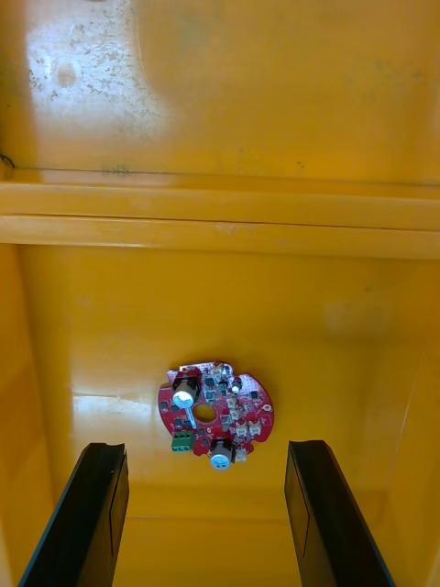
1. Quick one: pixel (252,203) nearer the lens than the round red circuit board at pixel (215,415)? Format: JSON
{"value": true}
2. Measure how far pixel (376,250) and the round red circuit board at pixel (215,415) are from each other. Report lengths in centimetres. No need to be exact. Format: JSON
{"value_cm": 18}
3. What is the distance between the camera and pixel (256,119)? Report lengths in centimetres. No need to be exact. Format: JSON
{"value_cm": 22}
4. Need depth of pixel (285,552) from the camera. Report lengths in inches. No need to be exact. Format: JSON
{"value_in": 12}
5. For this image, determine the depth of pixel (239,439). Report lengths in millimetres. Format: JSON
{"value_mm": 287}
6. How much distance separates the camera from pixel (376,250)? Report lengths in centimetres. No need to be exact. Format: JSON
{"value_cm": 18}
